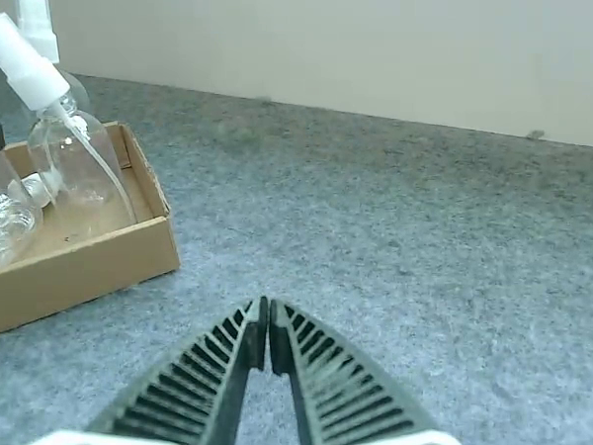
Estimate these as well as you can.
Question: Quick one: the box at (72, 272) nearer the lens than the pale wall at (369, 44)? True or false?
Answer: True

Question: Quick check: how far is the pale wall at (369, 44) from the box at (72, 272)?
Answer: About 31.3 centimetres

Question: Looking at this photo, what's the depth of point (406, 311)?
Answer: About 25.1 centimetres

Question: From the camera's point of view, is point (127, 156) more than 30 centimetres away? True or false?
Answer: True

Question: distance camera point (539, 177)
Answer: About 34.8 centimetres

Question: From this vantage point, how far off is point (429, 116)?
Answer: About 42.4 centimetres

